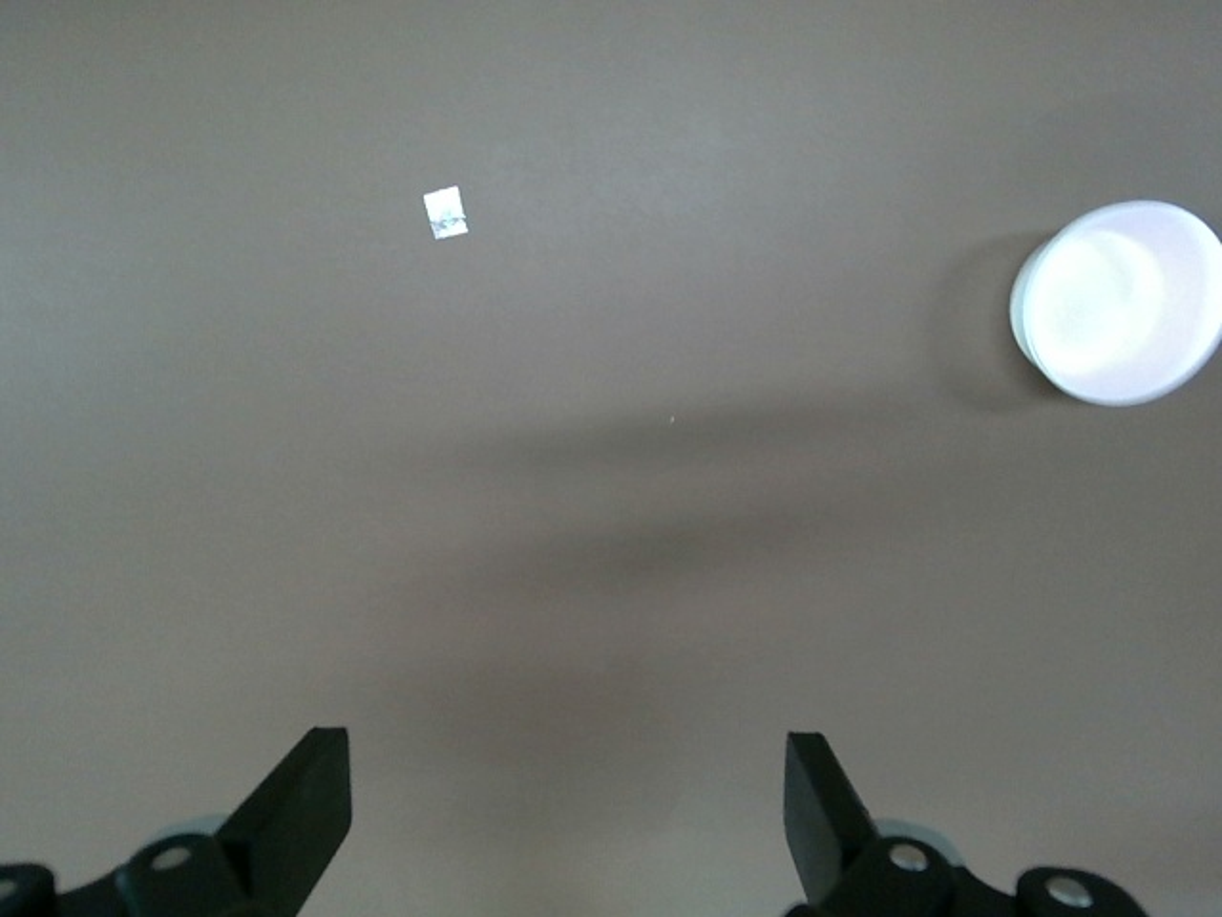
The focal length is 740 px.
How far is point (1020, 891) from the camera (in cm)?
9.8
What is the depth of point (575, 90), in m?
0.473
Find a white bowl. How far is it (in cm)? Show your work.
Location: (1117, 300)
Edges: (1116, 205), (1116, 404)
Size in the image = 404 - 205 = 199 px
Real size ≈ 12.4 cm
Distance from the camera = focal length × real size / size in the image = 740 × 12.4 / 199 = 46.1 cm
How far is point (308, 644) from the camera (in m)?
0.578
